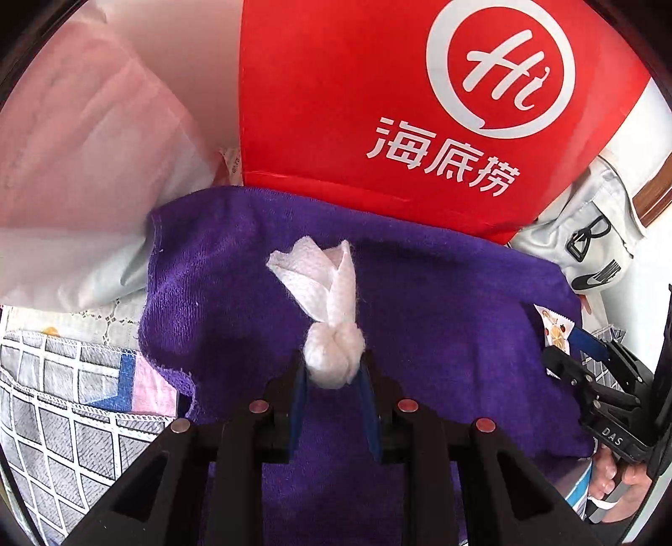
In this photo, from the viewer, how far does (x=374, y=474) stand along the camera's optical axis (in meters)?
0.122

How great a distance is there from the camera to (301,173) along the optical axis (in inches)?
5.20

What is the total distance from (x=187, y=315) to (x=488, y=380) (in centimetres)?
20.2

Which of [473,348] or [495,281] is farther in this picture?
[495,281]

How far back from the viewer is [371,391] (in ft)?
0.280

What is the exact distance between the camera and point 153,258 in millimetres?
106

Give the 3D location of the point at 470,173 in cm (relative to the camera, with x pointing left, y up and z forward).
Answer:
(-8.0, 6.8, 12.3)

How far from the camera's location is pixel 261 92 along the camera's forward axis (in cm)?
8.5

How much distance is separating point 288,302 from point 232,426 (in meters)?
0.089

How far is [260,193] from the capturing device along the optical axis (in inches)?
5.40

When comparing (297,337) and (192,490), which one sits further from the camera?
(297,337)

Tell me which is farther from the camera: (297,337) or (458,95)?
(297,337)

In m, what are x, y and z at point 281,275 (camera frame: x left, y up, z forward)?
(0.029, 0.009, 0.145)

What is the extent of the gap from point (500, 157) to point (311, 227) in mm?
121

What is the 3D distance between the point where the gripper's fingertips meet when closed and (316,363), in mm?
21

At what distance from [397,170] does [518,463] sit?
0.459 feet

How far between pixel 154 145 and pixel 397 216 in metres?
0.148

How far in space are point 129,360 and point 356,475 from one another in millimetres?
151

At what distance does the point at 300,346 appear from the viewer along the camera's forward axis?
0.467ft

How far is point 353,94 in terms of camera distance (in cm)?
8.7

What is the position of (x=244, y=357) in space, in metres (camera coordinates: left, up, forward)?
(0.045, -0.033, 0.124)

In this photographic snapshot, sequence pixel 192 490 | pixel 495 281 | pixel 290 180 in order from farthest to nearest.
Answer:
pixel 495 281
pixel 290 180
pixel 192 490

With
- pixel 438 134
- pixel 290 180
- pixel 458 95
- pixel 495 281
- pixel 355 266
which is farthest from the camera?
pixel 495 281

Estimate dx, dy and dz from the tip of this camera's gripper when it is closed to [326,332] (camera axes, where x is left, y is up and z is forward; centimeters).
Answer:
(0.2, 1.6, -0.8)

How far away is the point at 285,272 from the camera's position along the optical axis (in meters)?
0.145

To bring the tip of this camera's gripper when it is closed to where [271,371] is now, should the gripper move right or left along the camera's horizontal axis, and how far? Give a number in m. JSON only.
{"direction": "left", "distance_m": 0.032}

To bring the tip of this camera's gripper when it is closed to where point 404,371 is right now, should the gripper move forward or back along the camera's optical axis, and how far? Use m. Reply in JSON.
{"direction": "forward", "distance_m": 0.022}
